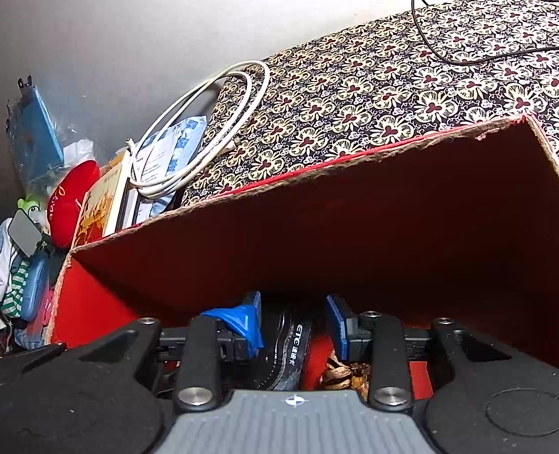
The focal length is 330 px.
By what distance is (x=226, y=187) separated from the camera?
36.0cm

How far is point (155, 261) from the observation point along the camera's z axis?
207 millimetres

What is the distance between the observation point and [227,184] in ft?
1.19

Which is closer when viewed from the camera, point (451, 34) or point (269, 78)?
point (451, 34)

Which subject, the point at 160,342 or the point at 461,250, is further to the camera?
the point at 461,250

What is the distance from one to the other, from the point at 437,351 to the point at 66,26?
676 millimetres

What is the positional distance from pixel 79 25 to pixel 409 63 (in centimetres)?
54.0

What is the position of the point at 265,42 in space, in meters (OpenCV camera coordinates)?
(-0.025, -0.284, 0.462)

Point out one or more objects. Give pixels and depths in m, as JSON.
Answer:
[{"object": "pine cone", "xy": [344, 375], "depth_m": 0.156}]

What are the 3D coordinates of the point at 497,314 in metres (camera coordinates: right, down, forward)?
(0.130, 0.054, 0.165)

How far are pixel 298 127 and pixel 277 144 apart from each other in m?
0.03

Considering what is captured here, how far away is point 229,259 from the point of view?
19.6 centimetres

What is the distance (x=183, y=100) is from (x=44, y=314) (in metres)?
0.47

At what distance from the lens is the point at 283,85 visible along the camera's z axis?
0.41 metres

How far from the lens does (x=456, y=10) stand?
1.058ft

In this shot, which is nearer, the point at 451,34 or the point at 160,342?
the point at 160,342

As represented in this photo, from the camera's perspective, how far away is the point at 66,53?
478 mm

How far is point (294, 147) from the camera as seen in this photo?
0.34 meters
